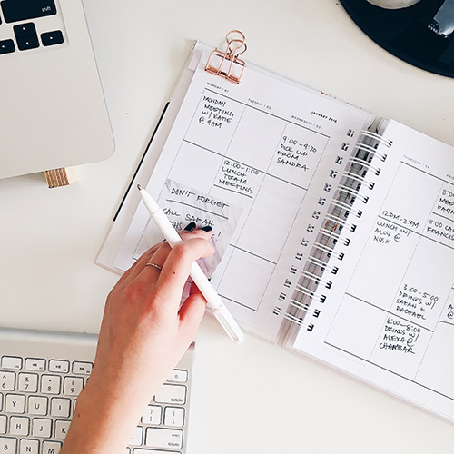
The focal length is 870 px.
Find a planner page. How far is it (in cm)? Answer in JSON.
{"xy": [248, 179], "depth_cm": 73.0}
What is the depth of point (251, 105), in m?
0.732
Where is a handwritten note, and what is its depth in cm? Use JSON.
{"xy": [197, 213], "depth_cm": 73.2}
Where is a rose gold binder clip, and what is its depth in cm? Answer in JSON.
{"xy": [229, 58], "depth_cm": 73.2}
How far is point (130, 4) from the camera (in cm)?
73.8
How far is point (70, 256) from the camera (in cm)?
73.6
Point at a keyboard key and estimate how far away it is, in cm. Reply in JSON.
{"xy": [163, 438], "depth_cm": 71.1}
